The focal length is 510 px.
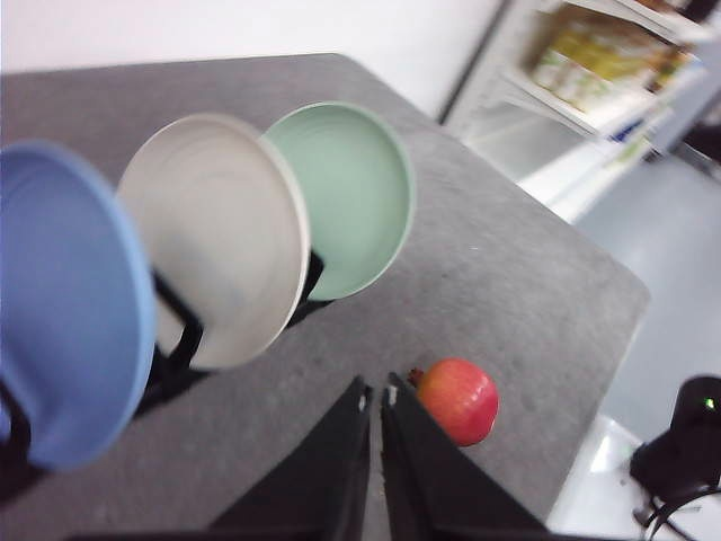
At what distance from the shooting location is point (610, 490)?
21.35 inches

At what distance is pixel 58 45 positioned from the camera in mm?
665

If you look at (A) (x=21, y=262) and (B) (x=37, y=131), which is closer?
(A) (x=21, y=262)

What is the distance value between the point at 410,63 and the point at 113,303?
1.224 meters

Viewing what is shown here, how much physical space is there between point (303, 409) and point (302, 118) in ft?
0.981

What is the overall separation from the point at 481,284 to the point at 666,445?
11.35 inches

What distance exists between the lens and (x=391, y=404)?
11.0 cm

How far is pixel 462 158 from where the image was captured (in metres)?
0.983

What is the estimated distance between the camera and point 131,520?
0.360m

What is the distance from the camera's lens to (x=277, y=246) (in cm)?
41.9

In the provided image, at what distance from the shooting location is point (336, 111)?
0.528 metres

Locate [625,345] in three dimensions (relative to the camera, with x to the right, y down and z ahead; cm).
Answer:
(36.5, 11.1, 74.8)

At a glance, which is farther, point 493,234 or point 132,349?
point 493,234

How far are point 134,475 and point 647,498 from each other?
0.511 meters

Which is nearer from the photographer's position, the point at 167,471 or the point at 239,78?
the point at 167,471

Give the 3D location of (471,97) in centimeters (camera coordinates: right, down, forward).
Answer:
(31.9, -56.8, 169.5)

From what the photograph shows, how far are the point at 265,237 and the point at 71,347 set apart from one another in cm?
16.0

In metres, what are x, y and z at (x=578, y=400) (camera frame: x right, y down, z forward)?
(0.247, 0.159, 0.624)

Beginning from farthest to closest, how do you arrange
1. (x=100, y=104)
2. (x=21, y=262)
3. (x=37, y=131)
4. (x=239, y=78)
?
(x=239, y=78), (x=100, y=104), (x=37, y=131), (x=21, y=262)

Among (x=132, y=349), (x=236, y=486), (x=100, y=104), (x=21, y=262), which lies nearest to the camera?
(x=132, y=349)

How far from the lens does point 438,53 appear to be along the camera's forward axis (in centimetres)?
145.1

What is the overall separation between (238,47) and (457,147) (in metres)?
0.443

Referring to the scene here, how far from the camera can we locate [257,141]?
15.60 inches
